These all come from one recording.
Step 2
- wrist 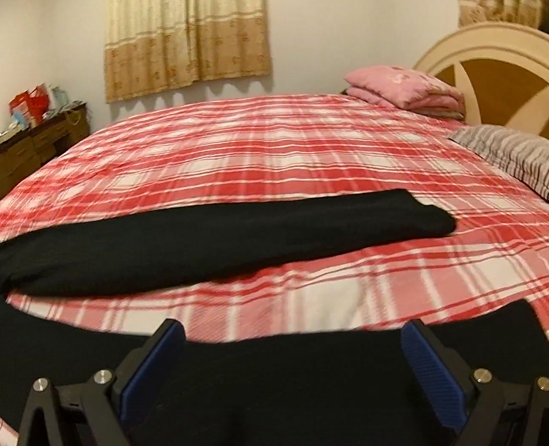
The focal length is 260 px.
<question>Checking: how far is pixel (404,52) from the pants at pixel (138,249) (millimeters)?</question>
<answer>2092</answer>
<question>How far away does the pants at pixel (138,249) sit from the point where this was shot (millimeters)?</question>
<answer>251</answer>
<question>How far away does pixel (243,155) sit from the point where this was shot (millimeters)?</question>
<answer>499</answer>
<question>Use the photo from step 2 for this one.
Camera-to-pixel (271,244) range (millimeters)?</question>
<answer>237</answer>
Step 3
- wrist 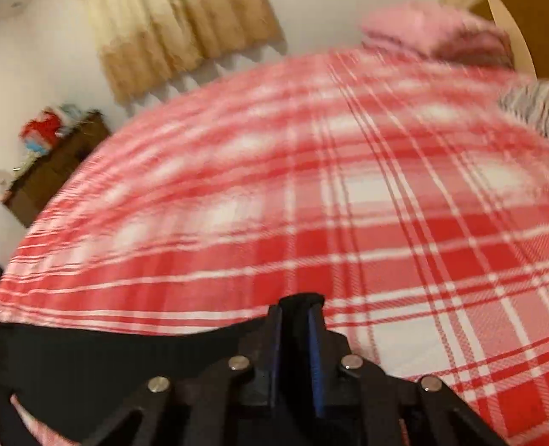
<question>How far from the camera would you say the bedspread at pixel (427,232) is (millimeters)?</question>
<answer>188</answer>
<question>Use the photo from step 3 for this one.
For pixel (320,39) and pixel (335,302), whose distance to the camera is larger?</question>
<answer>pixel (320,39)</answer>
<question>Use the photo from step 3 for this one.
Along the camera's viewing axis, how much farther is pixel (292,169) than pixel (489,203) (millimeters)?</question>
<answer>158</answer>
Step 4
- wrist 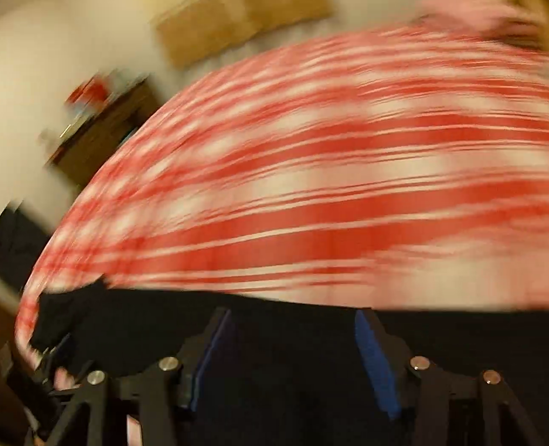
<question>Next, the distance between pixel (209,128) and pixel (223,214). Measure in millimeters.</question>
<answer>355</answer>
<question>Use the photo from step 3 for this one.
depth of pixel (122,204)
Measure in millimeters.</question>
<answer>464</answer>
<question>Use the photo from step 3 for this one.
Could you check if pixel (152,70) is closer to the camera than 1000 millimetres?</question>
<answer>no</answer>
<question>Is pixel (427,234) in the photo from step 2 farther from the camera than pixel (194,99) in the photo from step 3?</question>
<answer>no</answer>
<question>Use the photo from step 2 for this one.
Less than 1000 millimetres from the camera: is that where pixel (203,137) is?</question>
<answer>yes</answer>
